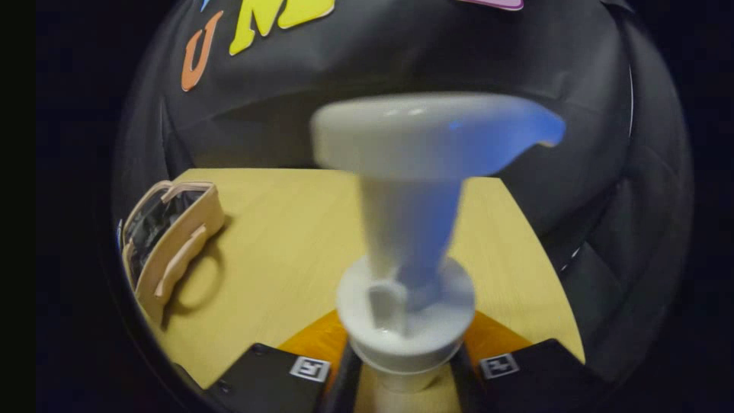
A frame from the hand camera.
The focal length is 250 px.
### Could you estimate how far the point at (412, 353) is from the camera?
7.1 centimetres

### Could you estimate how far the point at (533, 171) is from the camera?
50.7 centimetres

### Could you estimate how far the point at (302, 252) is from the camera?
33.9 centimetres

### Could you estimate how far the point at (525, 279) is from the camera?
25.2 centimetres

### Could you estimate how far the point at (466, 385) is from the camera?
6.4 centimetres

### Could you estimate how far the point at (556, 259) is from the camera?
65.4 centimetres

